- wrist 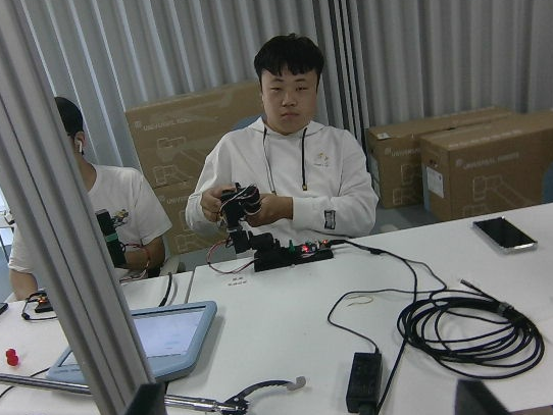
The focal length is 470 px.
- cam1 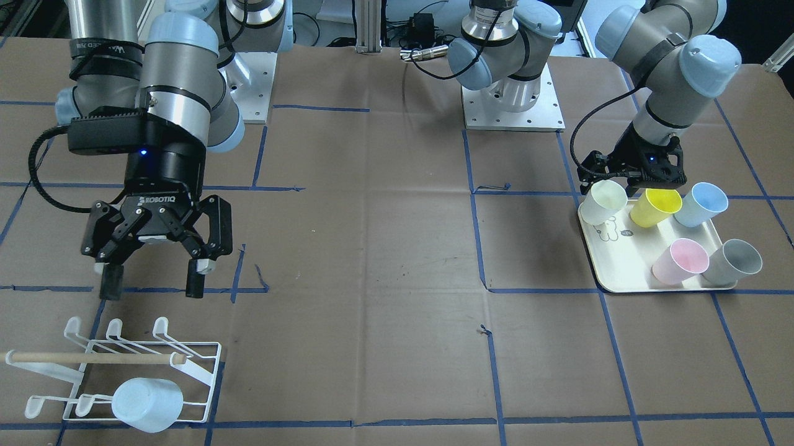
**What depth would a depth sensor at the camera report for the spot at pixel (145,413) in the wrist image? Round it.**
5 inches

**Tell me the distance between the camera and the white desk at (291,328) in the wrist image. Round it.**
37 inches

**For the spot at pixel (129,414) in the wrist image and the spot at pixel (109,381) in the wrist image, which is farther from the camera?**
the spot at pixel (109,381) in the wrist image

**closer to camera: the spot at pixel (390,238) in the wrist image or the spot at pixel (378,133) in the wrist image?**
the spot at pixel (390,238) in the wrist image

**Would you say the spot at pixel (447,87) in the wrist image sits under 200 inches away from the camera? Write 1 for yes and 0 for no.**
1

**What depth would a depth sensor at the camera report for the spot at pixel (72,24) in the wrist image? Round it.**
120 inches

